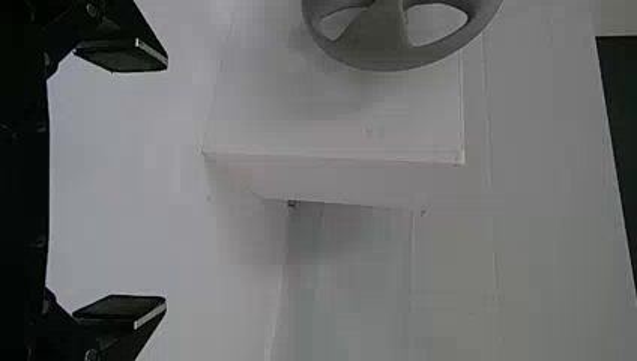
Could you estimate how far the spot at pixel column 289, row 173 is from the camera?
The spot at pixel column 289, row 173 sits about 572 mm away.

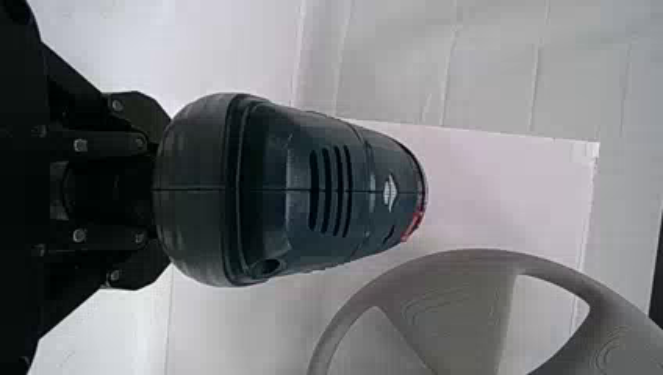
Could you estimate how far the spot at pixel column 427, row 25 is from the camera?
The spot at pixel column 427, row 25 sits about 896 mm away.

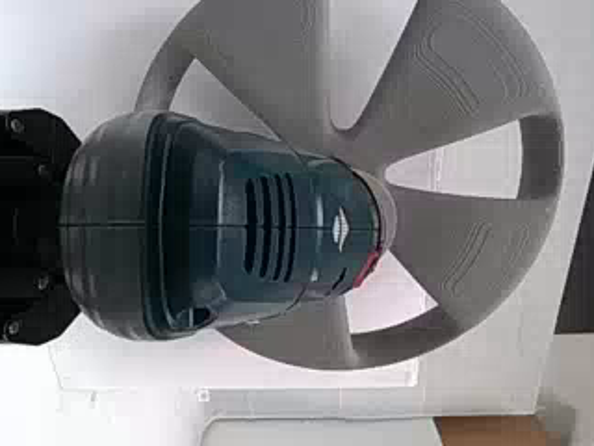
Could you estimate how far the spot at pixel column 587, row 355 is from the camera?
The spot at pixel column 587, row 355 sits about 1291 mm away.

